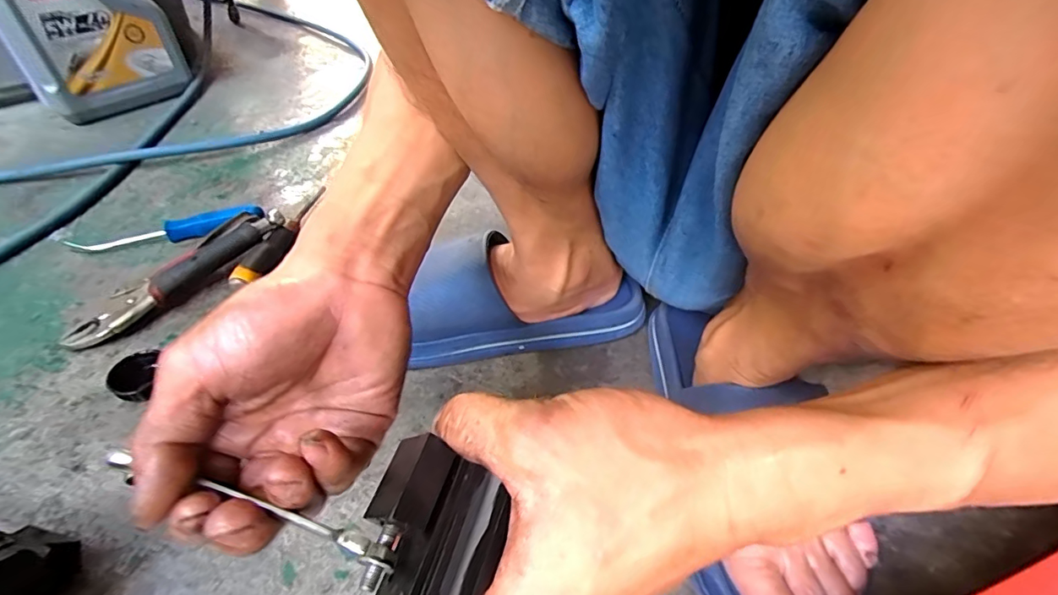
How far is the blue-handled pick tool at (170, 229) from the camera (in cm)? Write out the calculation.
Edge pixels: (73, 249), (264, 213)
Physical size parallel to the image plane ≈ 22.1 cm
Size in the image = sqrt((264 - 73)^2 + (249 - 213)^2) = 194 px
Focal length ≈ 490 px
Depth = focal length * physical size / size in the image = 490 * 22.1 / 194 = 55.8 cm
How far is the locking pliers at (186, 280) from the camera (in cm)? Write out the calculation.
Edge pixels: (70, 350), (280, 212)
Physical size parallel to the image plane ≈ 25.6 cm
Size in the image = sqrt((280 - 70)^2 + (350 - 212)^2) = 251 px
Depth = focal length * physical size / size in the image = 490 * 25.6 / 251 = 50.0 cm
